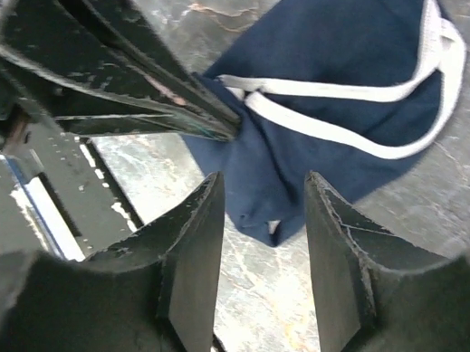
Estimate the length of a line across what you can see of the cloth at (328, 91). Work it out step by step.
Actual size ≈ 10.4 cm
Opposite edges: (254, 24), (411, 166)
Size in the image = √((411 − 254)² + (166 − 24)²) = 212 px
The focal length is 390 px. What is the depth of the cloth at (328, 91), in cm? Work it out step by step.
Depth = focal length × actual size ÷ size in the image = 390 × 10.4 ÷ 212 = 19.1 cm
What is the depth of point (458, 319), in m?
0.038
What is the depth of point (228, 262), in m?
0.221
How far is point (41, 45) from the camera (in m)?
0.107
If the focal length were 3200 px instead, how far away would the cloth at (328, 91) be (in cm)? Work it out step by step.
Depth = focal length × actual size ÷ size in the image = 3200 × 10.4 ÷ 212 = 157.0 cm
